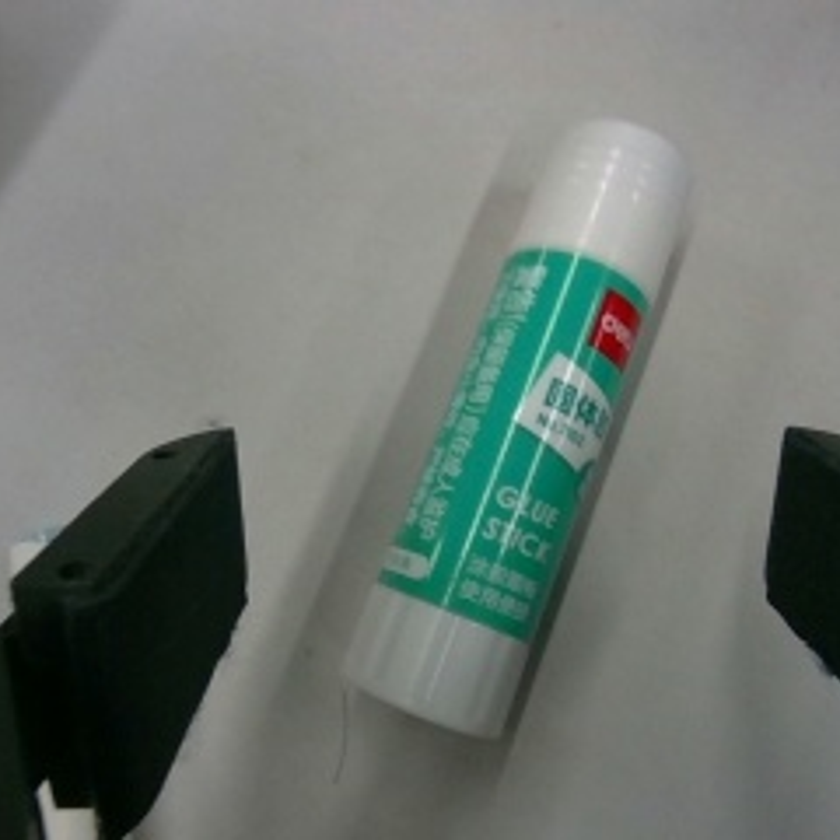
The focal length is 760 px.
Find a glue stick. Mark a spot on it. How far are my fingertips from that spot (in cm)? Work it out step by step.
Where the fingertips would meet: at (512, 471), depth ≈ 11.4 cm
Glue stick: at (456, 603), depth ≈ 10.4 cm
Ahead = object depth - fingertip depth = 10.4 - 11.4 = -1.0 cm
Right of the fingertips ≈ -0.8 cm
Down from the fingertips ≈ 1.8 cm
Straight-line distance = √(ahead² + right² + down²) = √((-1.0)² + (-0.8)² + 1.8²) = 2.2 cm
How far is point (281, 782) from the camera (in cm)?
12.0
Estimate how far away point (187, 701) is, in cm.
7.9
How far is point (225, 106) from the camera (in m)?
0.151
